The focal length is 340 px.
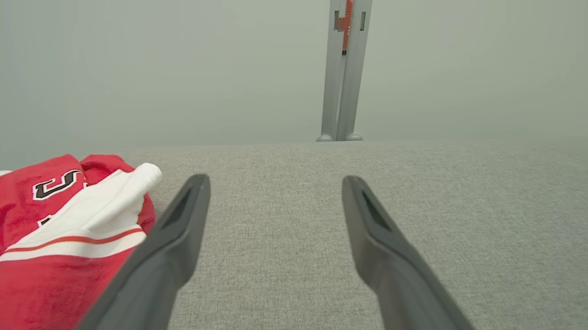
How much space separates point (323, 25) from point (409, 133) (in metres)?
0.32

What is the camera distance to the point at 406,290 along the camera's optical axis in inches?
2.73

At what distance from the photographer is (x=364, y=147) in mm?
439

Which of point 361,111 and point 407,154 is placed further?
point 361,111

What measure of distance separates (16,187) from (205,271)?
17.6 cm

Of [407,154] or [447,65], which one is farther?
[447,65]

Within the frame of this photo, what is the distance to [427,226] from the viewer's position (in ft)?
0.95

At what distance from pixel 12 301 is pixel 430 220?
0.30 metres

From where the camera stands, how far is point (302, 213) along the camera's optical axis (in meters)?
0.30

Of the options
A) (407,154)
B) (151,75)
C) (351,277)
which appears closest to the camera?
(351,277)

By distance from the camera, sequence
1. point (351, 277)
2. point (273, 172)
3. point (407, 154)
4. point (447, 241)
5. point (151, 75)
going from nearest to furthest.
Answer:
point (351, 277) → point (447, 241) → point (273, 172) → point (407, 154) → point (151, 75)

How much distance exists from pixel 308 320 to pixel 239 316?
0.04m

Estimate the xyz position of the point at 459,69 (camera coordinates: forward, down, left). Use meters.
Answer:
(0.728, -0.203, -0.348)

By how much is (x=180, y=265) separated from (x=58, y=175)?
272mm

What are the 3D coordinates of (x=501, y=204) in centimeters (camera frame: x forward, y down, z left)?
(32.4, 3.7, -19.4)

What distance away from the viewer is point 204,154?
40.5cm

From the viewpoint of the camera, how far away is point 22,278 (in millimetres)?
169

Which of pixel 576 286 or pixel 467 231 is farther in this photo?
pixel 467 231

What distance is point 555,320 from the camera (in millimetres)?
219

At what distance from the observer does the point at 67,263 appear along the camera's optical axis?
182 mm

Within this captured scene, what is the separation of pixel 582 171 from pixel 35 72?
898mm

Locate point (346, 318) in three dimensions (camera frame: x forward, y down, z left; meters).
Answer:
(0.213, 0.098, -0.033)

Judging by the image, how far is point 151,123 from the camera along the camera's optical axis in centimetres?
70.1
